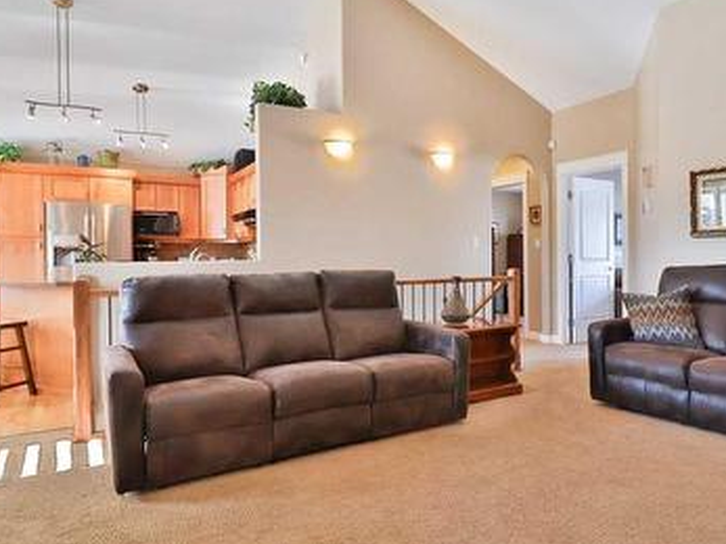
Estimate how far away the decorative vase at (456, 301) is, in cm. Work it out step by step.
Edge pixels: (455, 276), (455, 326)
Physical size ~ 39.1 cm
Size in the image = 326 - 276 = 50 px
Focal length ~ 560 px
Distance from the camera = focal length * physical size / size in the image = 560 * 39.1 / 50 = 437.9 cm
